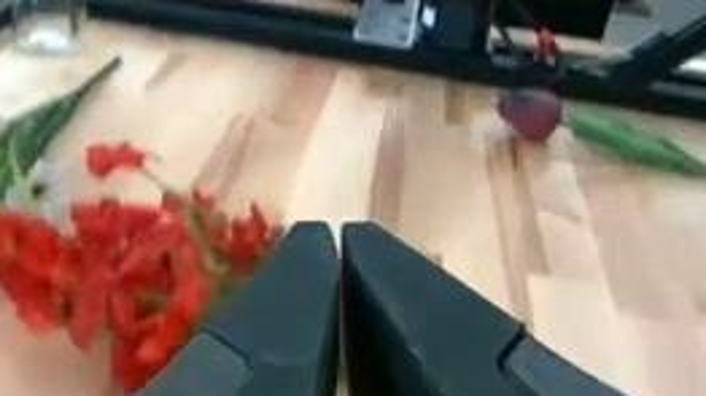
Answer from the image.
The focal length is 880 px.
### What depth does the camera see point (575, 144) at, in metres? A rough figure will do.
I'd estimate 0.64 metres.

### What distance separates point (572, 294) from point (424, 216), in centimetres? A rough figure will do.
Close to 9 centimetres.

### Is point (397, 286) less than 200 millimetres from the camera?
Yes

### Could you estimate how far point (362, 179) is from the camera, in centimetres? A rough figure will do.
Around 54 centimetres.

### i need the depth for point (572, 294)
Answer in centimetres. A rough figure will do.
Somewhere near 47 centimetres.

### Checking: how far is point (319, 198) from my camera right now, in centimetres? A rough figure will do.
It's about 51 centimetres away.

